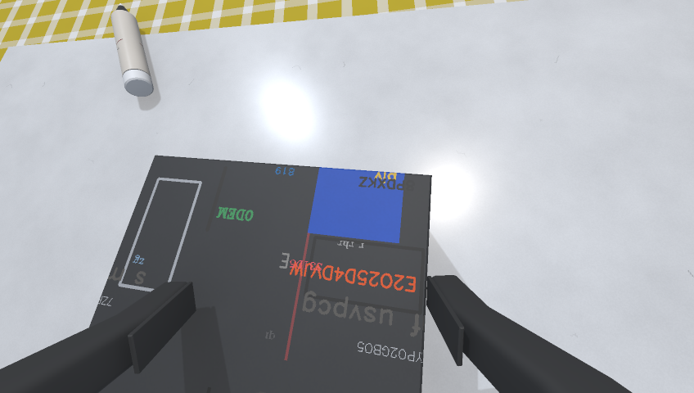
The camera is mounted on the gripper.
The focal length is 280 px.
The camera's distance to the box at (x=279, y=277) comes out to 4.2 inches.
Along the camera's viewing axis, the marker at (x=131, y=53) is 8.6 inches out.
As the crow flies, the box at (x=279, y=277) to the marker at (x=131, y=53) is 9.1 inches.
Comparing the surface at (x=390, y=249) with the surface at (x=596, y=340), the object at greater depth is the surface at (x=596, y=340).
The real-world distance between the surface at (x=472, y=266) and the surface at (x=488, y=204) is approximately 1.5 inches.
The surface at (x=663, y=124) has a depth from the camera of 6.4 inches.
